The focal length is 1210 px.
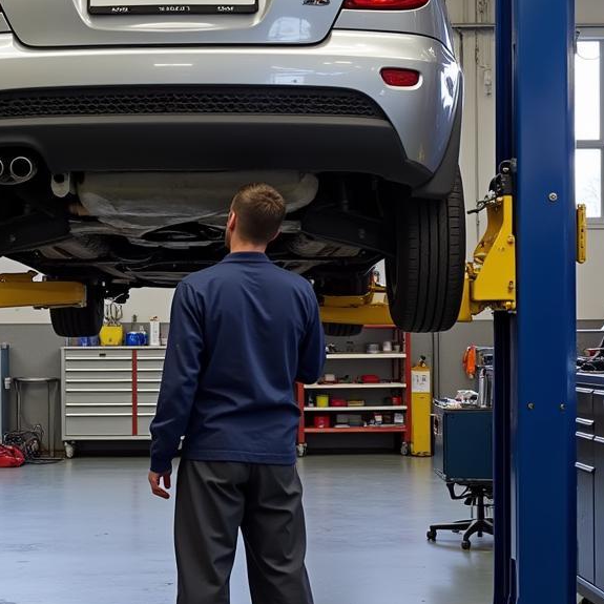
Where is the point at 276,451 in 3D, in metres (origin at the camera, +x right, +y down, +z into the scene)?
(-0.07, 0.39, 3.23)

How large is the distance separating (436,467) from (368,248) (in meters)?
7.48

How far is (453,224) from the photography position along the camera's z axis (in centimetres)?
340

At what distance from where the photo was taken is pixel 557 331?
3810mm

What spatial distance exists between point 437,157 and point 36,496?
6304mm

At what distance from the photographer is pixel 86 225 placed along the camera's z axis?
11.2 feet

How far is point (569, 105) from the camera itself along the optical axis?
3814 millimetres

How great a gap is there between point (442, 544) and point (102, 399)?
5.49 metres

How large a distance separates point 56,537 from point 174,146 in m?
4.35

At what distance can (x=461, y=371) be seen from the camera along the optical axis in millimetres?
12634

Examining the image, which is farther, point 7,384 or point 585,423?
point 7,384

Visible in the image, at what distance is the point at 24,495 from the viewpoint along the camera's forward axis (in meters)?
8.74

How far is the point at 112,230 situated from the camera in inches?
138

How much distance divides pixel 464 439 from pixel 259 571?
362 centimetres

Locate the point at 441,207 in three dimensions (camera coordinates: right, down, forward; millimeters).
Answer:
(387, -264, 3380)

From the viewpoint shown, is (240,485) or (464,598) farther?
(464,598)

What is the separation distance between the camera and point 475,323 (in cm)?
1237

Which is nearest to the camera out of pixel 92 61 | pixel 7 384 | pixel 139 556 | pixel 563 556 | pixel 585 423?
pixel 92 61

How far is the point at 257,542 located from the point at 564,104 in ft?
5.46

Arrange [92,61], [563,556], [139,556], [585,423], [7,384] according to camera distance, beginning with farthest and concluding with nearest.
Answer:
[7,384] → [139,556] → [585,423] → [563,556] → [92,61]

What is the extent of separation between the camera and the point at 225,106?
288 centimetres

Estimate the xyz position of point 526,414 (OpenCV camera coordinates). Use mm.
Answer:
(692, 345, 3812)

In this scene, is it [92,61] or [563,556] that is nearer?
[92,61]
